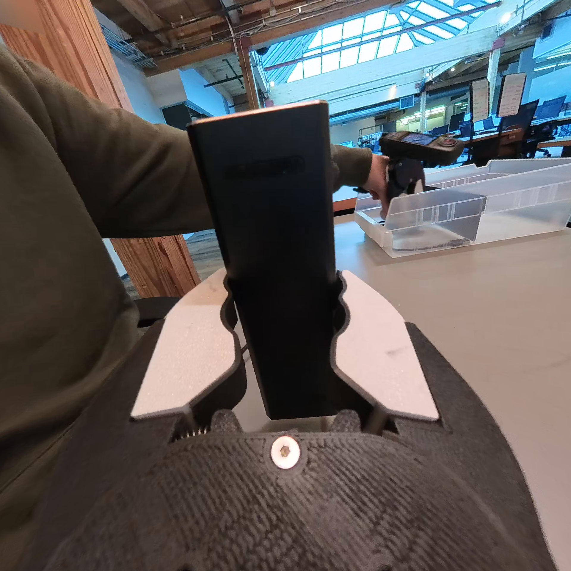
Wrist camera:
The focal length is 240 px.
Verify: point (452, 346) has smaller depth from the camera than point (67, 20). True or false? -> true
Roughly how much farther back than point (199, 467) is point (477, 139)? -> 2.504 m
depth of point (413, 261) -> 0.387 m
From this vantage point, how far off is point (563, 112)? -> 4.429 m
